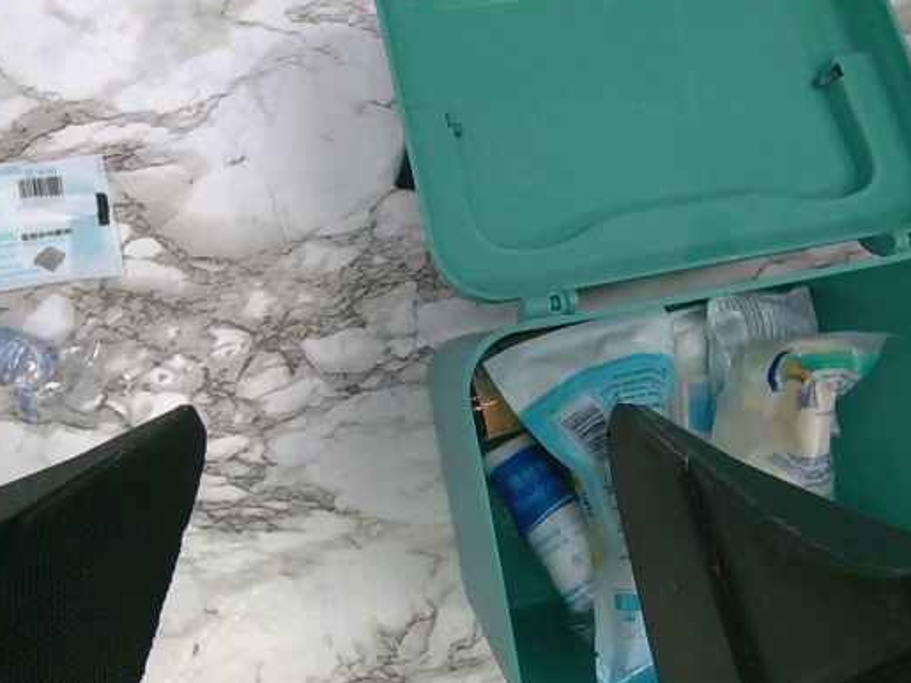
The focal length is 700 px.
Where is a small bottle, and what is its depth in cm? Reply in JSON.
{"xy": [545, 510], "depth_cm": 32.0}
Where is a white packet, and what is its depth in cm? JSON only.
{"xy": [784, 386], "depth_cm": 28.2}
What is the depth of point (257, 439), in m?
0.345
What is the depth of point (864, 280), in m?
0.318
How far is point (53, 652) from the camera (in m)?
0.090
